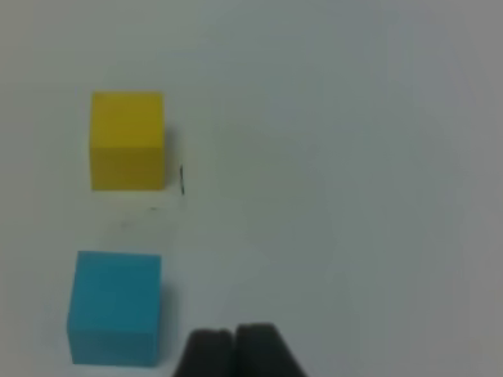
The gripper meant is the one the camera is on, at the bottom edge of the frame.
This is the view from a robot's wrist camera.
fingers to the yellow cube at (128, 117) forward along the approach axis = 12 inches
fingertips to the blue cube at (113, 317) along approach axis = 8 inches
